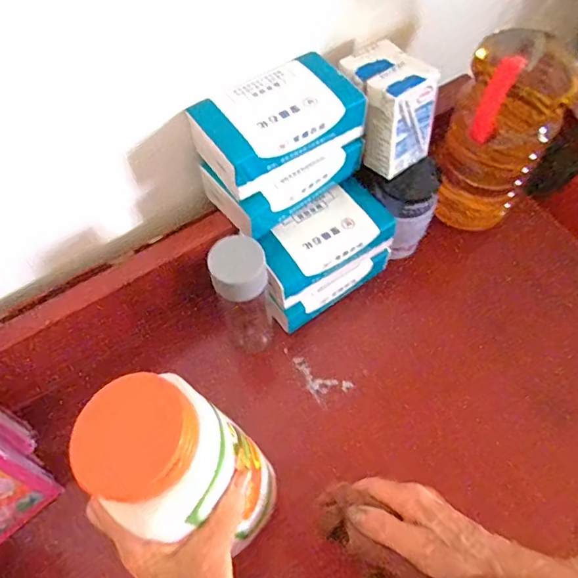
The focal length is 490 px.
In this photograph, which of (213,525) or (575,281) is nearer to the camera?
(213,525)

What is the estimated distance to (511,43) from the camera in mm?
523

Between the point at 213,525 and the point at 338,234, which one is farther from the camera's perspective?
the point at 338,234

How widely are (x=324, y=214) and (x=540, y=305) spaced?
0.396 meters

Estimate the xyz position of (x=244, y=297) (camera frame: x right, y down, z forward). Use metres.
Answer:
(-0.042, 0.008, 0.467)

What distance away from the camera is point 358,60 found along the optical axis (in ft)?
1.700

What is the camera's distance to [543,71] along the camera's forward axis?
51.6cm

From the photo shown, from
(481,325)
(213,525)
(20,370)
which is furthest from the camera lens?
(481,325)

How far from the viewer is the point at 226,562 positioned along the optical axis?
1.096ft

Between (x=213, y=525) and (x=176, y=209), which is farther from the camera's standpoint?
(x=176, y=209)

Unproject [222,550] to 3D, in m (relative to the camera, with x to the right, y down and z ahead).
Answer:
(-0.045, 0.176, 0.333)

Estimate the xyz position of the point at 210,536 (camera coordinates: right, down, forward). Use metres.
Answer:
(-0.052, 0.166, 0.330)

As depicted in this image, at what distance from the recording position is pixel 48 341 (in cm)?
52.4

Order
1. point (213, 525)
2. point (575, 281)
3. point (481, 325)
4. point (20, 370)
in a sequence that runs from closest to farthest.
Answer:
point (213, 525) → point (20, 370) → point (575, 281) → point (481, 325)

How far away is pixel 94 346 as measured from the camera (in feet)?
1.802

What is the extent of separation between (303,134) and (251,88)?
0.238 feet

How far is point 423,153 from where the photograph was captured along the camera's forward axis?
1.848 feet

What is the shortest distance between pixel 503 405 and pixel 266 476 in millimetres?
538

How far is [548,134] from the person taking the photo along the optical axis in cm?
56.1

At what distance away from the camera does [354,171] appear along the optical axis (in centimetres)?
56.7

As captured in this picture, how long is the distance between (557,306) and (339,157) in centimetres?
42.6

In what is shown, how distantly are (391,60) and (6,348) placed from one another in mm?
498

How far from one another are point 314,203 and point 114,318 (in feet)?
0.851
